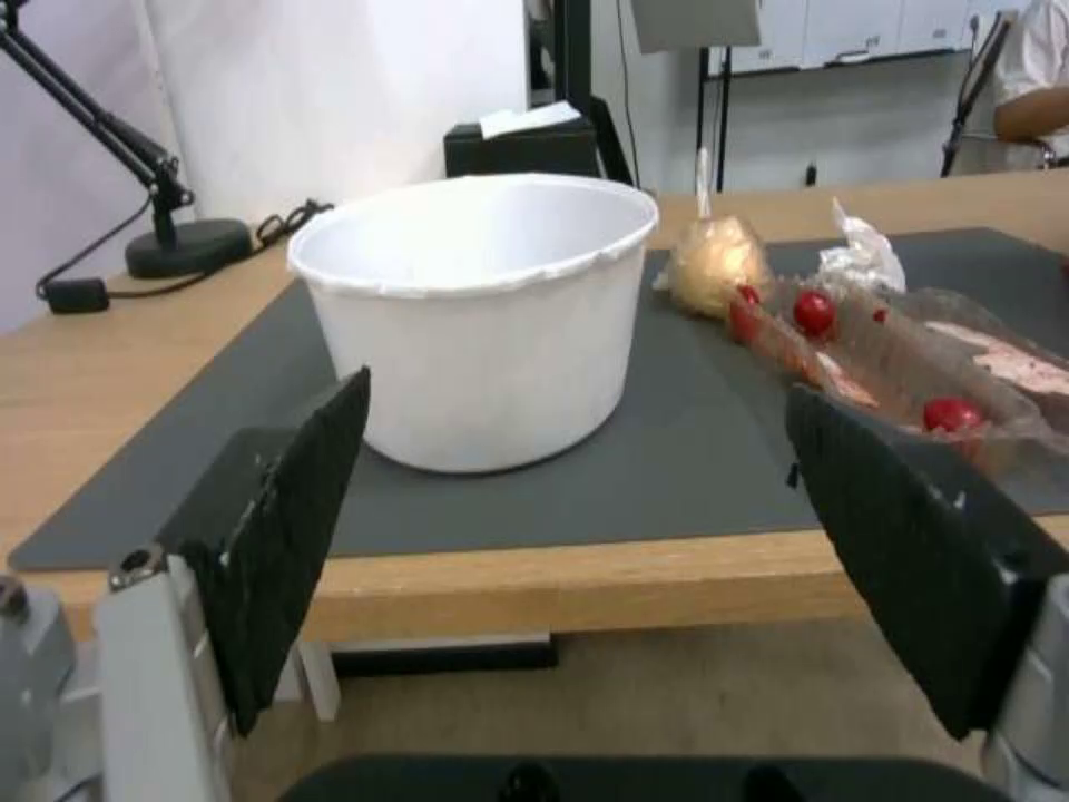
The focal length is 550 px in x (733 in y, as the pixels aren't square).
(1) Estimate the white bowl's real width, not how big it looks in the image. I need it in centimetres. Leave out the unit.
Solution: 17.9
